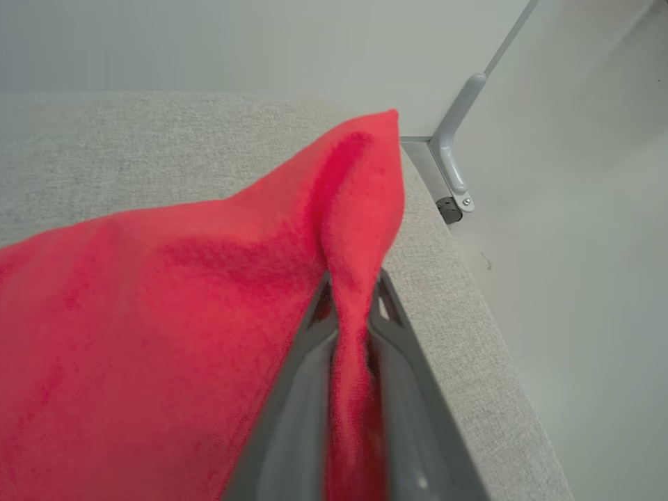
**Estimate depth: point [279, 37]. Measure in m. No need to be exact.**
0.49

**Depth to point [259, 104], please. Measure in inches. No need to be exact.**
12

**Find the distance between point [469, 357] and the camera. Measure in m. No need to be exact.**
0.22

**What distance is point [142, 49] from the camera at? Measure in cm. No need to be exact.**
46

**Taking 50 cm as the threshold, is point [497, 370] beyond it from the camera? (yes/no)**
no

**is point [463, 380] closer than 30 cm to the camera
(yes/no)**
yes

